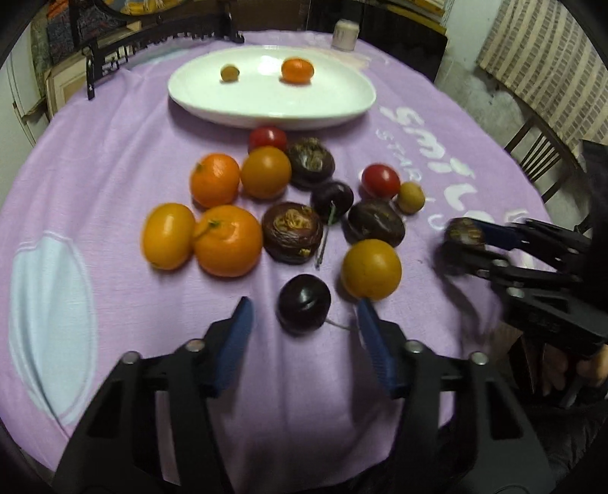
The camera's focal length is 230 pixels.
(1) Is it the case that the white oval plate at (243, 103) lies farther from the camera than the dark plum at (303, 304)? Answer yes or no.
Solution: Yes.
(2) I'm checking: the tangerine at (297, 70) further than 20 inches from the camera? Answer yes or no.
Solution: No.
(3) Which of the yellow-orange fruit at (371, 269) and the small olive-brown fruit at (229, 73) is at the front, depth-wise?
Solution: yellow-orange fruit
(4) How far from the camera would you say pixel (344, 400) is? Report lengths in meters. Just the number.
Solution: 0.104
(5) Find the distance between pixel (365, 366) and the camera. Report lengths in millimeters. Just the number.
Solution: 116
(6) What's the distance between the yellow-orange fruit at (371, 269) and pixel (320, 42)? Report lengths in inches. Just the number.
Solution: 26.8
